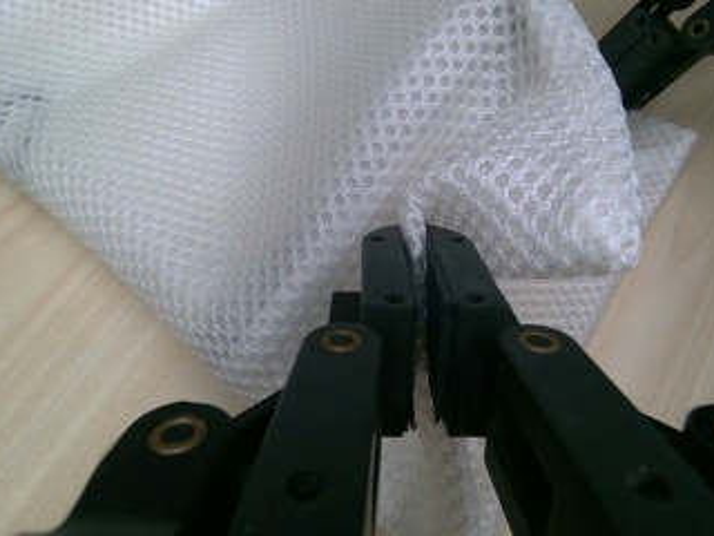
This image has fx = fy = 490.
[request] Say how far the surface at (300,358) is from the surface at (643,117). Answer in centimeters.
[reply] 17.9 centimeters
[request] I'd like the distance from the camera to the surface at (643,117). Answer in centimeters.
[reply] 18.2 centimeters
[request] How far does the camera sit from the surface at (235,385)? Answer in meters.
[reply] 0.129 meters
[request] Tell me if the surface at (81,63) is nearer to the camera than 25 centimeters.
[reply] yes
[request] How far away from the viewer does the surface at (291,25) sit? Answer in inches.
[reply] 7.4 inches
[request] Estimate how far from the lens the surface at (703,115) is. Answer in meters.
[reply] 0.191 meters
